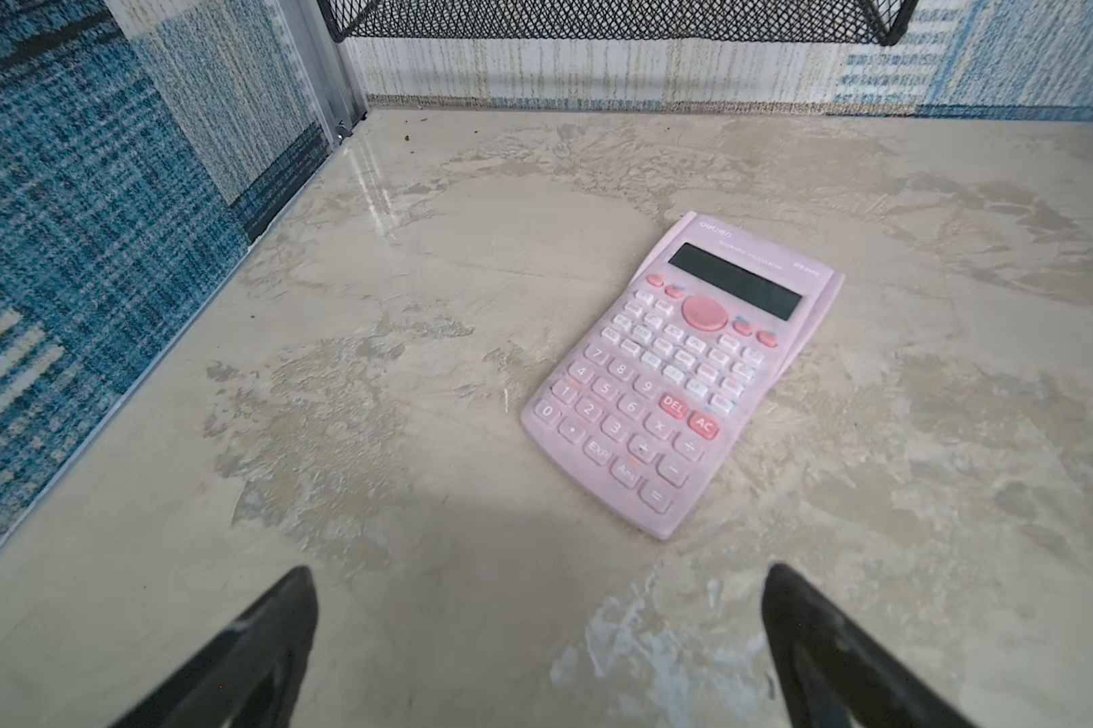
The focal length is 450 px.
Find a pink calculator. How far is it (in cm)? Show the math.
Position in the image: (646, 403)
Edges: (608, 310), (754, 410)
Size in the image = √((754 - 608)² + (410 - 310)²) = 177 px
Actual size ≈ 7.5 cm
Distance = focal length · actual size / size in the image = 450 · 7.5 / 177 = 19.1 cm
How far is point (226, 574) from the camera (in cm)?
16.4
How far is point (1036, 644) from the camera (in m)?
0.138
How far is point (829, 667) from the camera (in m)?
0.076
